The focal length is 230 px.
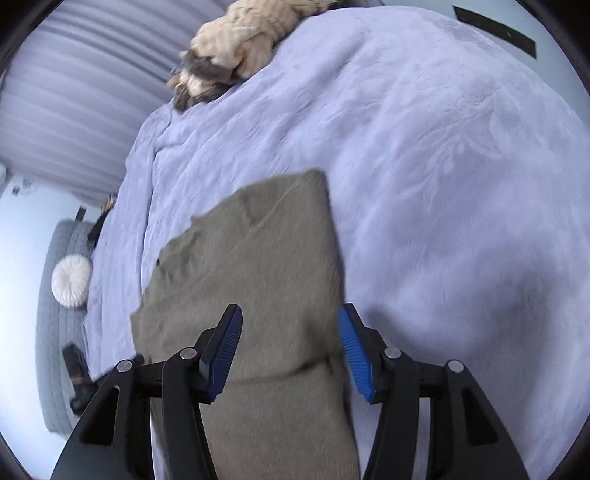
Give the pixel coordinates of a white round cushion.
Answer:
(72,281)

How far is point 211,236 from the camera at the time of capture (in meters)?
0.293

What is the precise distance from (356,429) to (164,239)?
1.402 ft

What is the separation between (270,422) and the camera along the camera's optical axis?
169 mm

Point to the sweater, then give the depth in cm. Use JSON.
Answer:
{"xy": [257, 266], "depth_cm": 22.9}

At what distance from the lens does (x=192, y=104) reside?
53.7 cm

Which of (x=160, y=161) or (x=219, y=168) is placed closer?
(x=219, y=168)

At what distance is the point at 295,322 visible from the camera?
0.186m

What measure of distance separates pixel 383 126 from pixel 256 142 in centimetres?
17.0

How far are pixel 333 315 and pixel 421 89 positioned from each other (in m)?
0.193

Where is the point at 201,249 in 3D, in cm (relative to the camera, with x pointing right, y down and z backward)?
(-12.6, -0.4, -30.8)

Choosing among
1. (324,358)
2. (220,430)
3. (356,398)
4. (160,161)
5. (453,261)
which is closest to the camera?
(453,261)

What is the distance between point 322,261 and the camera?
180 mm

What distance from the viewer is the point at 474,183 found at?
10.5 centimetres

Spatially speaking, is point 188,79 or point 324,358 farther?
point 188,79

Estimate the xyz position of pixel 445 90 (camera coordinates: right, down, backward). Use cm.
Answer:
(11.7, -12.1, -10.7)

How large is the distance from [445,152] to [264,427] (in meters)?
0.275

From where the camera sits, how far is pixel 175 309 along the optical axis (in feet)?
0.984

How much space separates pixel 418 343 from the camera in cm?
11.7
